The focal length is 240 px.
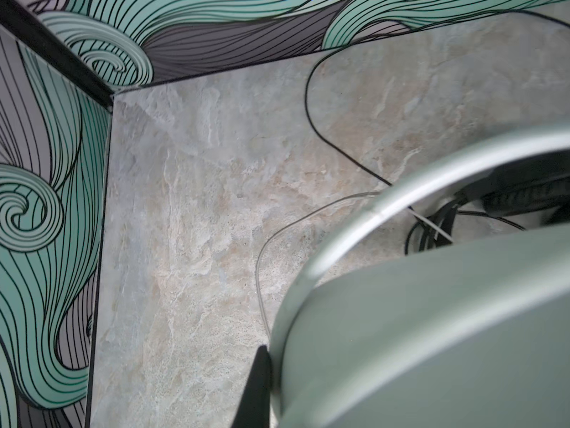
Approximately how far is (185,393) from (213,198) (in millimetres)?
277

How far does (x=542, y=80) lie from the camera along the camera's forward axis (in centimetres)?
38.5

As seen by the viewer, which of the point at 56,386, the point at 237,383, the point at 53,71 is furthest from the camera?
the point at 53,71

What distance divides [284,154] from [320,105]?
102 mm

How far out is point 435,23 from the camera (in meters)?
0.431

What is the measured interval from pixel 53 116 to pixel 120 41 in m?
0.167

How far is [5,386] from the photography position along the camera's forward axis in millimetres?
296

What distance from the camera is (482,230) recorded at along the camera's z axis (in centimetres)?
34.5

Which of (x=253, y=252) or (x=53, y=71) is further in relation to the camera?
(x=53, y=71)

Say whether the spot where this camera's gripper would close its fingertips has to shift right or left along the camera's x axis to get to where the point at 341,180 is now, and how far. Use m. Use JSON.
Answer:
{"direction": "right", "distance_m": 0.093}

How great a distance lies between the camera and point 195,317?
0.361 metres

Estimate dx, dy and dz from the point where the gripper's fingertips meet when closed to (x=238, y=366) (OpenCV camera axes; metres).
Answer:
(-0.063, 0.153, 0.246)

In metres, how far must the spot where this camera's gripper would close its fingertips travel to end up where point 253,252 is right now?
0.285

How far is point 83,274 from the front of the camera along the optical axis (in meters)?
0.421

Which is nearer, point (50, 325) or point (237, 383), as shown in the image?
point (237, 383)

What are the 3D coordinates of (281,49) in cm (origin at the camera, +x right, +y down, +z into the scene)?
(-0.8, -28.7, 45.7)

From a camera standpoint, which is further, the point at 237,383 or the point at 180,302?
the point at 180,302

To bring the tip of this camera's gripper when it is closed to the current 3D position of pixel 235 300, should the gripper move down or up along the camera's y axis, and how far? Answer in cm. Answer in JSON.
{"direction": "down", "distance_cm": 7.1}

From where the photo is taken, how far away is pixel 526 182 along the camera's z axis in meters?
0.275

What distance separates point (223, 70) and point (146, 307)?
1.413 feet

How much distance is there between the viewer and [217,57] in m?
0.456

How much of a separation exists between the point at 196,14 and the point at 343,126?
0.953ft

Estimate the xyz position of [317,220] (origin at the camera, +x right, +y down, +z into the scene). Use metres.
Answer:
(0.050, 0.010, 0.374)

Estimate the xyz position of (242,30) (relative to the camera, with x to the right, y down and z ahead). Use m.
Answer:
(-0.074, -0.295, 0.418)

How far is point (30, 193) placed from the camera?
1.155 feet

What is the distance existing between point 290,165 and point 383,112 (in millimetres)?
171

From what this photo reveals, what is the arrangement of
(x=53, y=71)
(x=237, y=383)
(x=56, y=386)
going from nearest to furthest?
1. (x=237, y=383)
2. (x=56, y=386)
3. (x=53, y=71)
